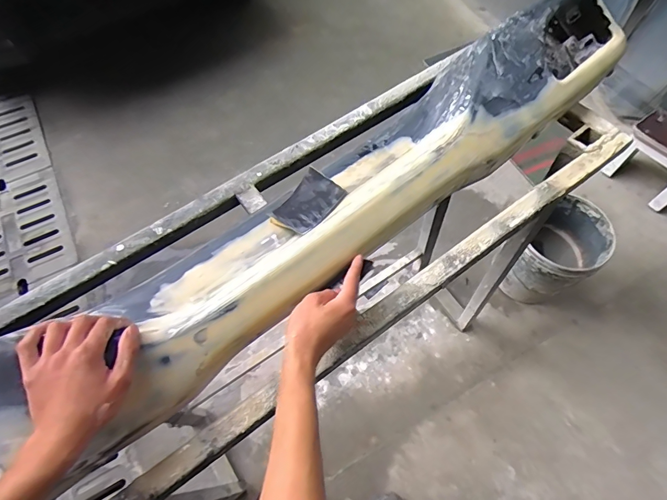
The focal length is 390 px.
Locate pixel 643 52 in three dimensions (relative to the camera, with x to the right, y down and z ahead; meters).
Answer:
(1.321, -0.842, 1.683)

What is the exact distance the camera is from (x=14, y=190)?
78.27 inches

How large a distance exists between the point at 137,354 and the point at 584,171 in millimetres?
709

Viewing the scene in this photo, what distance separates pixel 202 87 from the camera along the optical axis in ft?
6.895

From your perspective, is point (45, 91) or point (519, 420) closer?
point (519, 420)

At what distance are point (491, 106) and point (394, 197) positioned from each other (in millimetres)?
220

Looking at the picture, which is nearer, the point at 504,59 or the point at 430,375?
the point at 504,59

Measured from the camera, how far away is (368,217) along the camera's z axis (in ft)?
1.751

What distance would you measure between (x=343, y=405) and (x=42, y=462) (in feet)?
3.686

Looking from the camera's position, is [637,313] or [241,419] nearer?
[241,419]

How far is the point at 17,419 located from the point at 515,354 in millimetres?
1460

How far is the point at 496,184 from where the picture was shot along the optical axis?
1.696m

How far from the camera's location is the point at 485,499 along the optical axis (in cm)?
125.0

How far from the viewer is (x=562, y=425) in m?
1.300

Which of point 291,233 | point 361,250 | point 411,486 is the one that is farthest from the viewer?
point 411,486

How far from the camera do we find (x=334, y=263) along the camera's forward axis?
20.43 inches

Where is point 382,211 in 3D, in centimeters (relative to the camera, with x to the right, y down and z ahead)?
(6.7, -5.3, 53.9)

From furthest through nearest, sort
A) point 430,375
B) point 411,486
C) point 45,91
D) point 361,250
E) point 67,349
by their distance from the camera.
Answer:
1. point 45,91
2. point 430,375
3. point 411,486
4. point 361,250
5. point 67,349

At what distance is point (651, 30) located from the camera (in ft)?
5.367

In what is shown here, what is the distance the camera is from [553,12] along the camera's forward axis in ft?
2.142

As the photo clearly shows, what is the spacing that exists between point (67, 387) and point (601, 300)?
1.698 metres

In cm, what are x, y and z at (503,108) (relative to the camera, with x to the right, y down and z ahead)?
(26.2, -21.8, 60.7)

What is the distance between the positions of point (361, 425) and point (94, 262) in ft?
3.515
